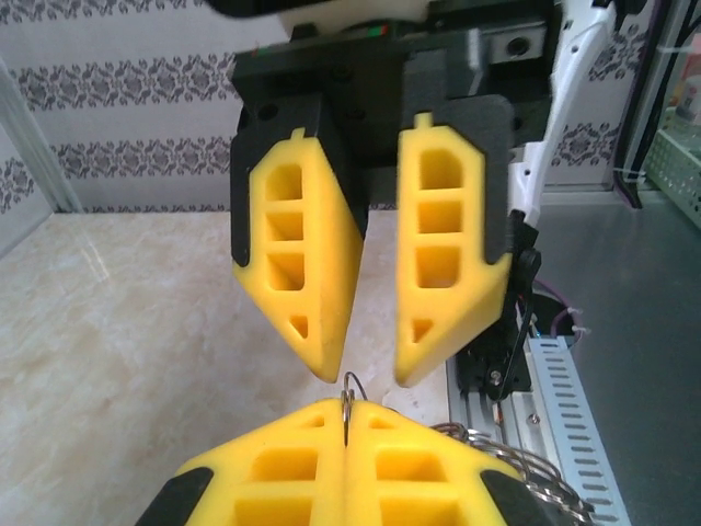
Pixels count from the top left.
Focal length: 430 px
- deeper of point (221, 81) and point (548, 89): Point (221, 81)
- point (196, 147) distance to camera: 76 cm
- camera-to-point (567, 39) distance: 37 cm
- extra depth of point (613, 469) over point (349, 254): 22 cm
- line length point (685, 261) to point (548, 89): 56 cm
